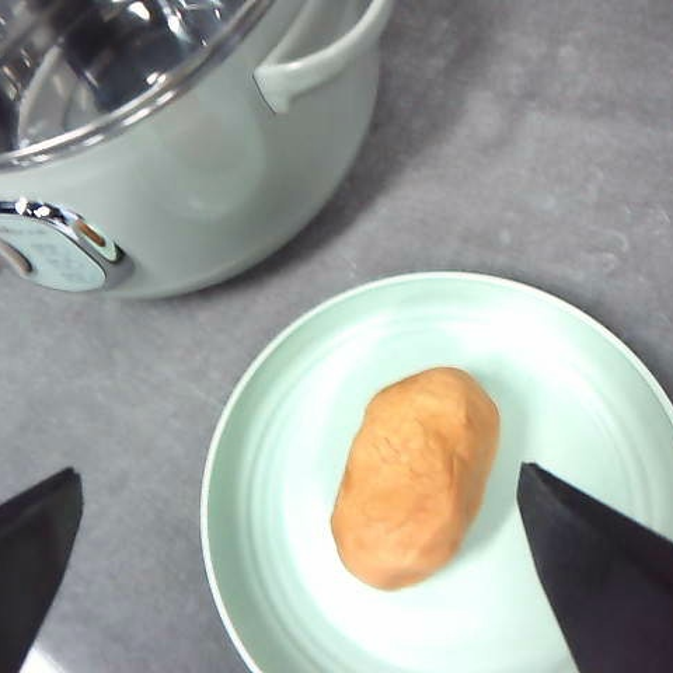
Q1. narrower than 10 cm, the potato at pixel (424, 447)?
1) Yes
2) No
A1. 1

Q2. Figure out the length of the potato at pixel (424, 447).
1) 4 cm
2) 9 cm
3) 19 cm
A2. 2

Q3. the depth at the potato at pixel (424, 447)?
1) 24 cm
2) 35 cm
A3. 1

